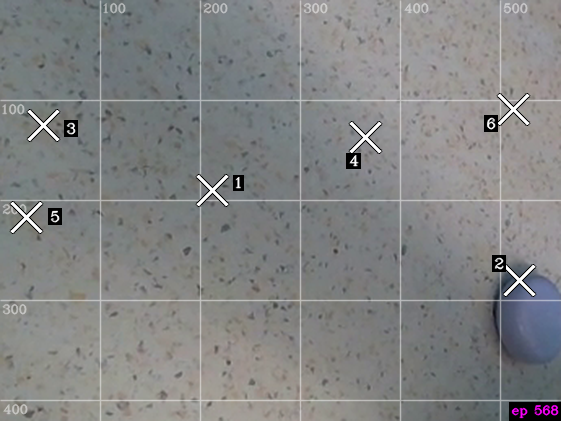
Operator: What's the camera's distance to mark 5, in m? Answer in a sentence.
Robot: Its depth is about 0.220 m.
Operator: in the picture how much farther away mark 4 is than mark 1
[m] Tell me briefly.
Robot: Roughly 0.049 m farther from the camera.
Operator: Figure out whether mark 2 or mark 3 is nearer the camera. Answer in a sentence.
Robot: The nearer one is mark 3.
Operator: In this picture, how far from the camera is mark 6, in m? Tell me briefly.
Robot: Estimated at 0.374 m.
